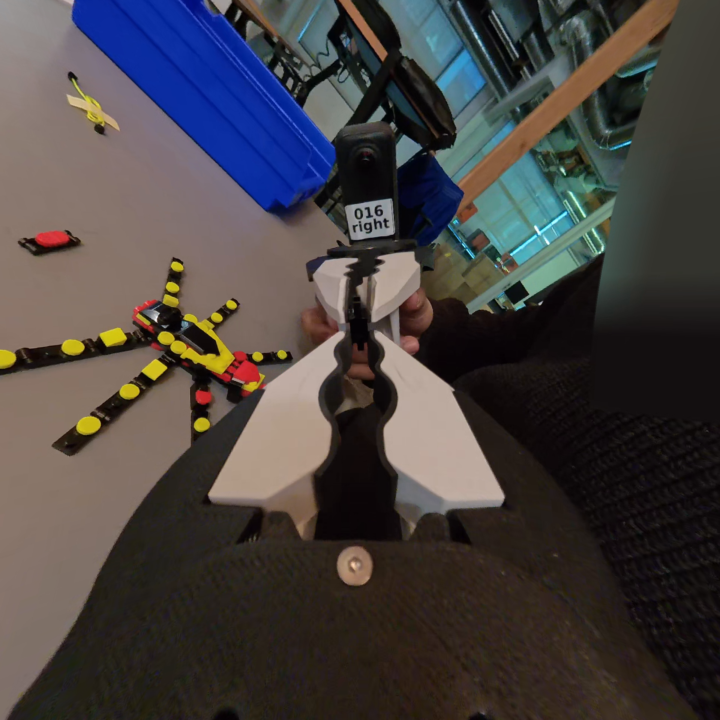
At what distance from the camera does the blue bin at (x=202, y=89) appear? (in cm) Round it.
I'd say 35 centimetres.
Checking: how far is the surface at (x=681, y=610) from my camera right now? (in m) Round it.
0.10 metres.
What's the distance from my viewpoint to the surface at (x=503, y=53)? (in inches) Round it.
Roughly 165 inches from the viewpoint.
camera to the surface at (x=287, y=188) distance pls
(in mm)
399 millimetres.
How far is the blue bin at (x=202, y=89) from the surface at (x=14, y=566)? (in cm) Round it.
Approximately 46 centimetres.
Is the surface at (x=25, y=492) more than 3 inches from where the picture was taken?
yes
